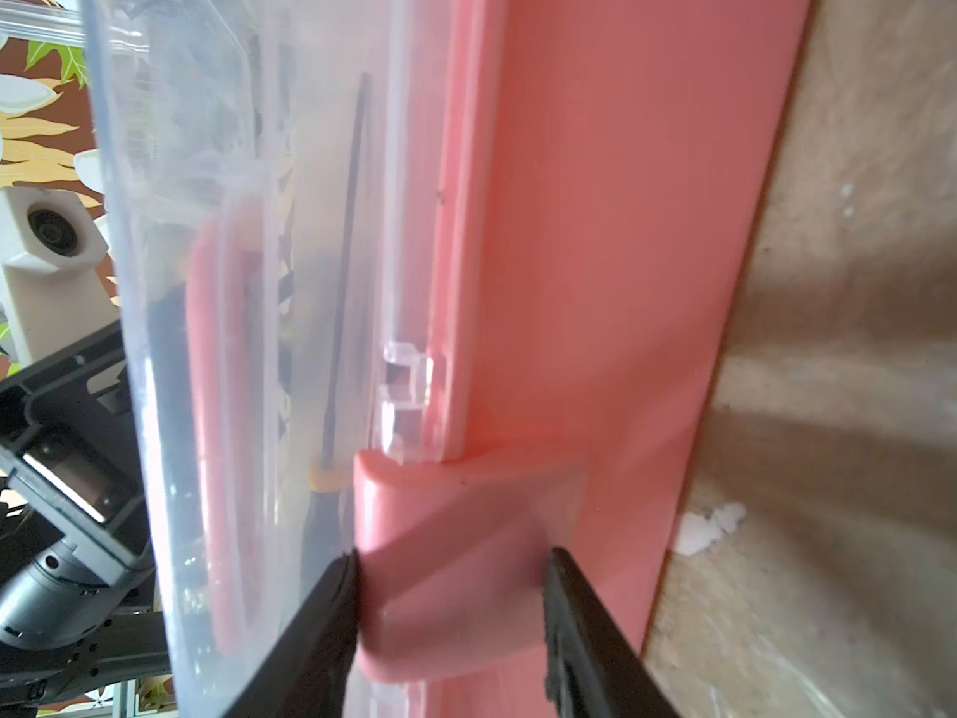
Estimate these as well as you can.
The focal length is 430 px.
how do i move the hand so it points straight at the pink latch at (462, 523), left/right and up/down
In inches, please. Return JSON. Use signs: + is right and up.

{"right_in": 0.2, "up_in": 0.8}

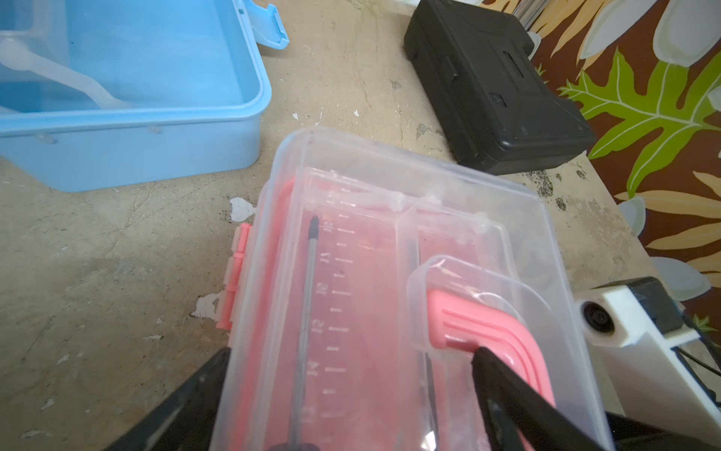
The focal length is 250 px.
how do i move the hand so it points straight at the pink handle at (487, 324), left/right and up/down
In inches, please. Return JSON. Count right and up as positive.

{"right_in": 2.2, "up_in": 0.1}

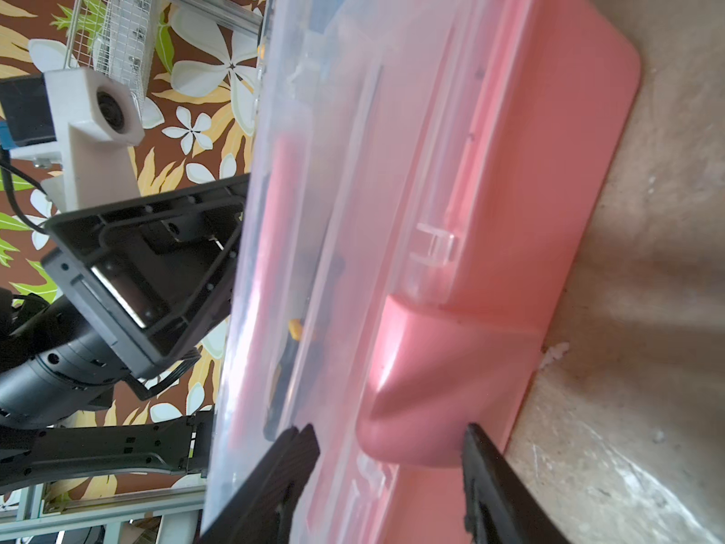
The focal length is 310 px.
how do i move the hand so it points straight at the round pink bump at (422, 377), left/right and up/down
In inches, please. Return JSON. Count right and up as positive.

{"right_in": 0.6, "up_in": 0.7}

